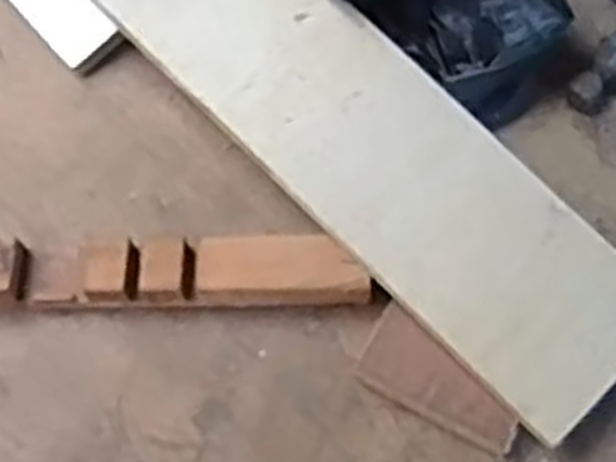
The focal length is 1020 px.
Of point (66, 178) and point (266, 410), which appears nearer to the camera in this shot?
point (266, 410)

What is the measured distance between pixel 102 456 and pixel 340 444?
145 millimetres

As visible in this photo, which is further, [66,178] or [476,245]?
[66,178]

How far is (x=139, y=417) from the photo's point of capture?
656 millimetres

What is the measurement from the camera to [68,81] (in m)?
0.74

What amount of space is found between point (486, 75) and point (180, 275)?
9.48 inches

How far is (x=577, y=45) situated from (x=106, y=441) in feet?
1.36

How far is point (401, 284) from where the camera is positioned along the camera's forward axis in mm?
626

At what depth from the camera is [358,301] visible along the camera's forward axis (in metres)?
0.65

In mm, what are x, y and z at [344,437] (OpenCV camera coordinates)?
(24, 127, 642)

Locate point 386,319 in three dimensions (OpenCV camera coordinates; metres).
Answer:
(0.050, 0.056, 0.649)

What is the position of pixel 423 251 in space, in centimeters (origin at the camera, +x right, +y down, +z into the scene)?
(7.3, 1.3, 63.4)

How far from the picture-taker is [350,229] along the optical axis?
0.64 metres

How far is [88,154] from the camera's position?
722mm

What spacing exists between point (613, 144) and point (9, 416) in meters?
0.43

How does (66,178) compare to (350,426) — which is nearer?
(350,426)

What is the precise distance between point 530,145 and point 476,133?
0.211 ft

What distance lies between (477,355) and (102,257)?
0.24 m

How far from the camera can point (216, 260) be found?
658 mm

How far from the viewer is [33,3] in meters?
0.75

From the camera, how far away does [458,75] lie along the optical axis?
684 mm
